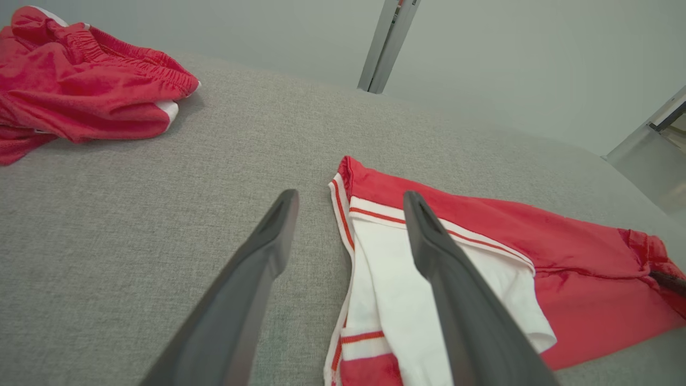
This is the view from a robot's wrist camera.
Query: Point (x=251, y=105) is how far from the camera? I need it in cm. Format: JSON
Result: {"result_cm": 29.4}
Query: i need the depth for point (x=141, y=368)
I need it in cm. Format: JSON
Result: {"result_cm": 13.0}
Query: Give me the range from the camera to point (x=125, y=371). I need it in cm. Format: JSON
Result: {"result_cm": 12.7}
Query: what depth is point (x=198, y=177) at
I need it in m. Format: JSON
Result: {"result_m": 0.210}
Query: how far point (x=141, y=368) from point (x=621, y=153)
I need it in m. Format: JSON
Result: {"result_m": 1.437}
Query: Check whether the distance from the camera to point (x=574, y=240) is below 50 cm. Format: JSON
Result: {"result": true}
